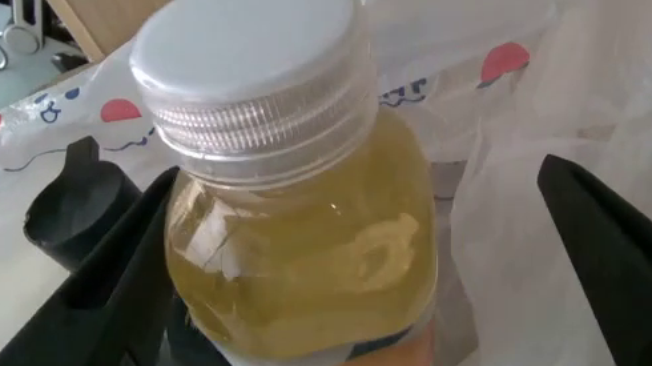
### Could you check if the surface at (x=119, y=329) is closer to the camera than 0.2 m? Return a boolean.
True

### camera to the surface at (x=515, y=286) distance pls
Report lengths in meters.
Around 0.153 m

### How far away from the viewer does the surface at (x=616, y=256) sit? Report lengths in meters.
Around 0.085 m

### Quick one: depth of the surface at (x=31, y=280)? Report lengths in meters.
Around 0.191 m

